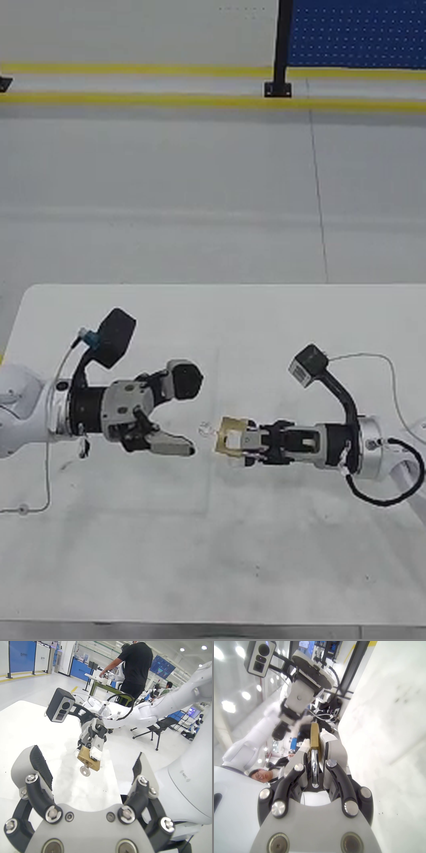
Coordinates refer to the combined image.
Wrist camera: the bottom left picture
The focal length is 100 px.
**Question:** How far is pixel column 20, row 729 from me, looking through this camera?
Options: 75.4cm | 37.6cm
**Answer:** 37.6cm

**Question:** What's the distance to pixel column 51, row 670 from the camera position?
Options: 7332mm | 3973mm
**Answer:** 3973mm

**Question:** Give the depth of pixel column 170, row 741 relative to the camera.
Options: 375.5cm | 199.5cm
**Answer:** 375.5cm

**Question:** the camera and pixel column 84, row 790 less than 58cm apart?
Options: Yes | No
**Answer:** Yes

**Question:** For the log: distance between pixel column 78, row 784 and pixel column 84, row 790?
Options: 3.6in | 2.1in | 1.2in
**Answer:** 1.2in

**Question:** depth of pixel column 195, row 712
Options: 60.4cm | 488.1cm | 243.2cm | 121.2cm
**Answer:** 488.1cm

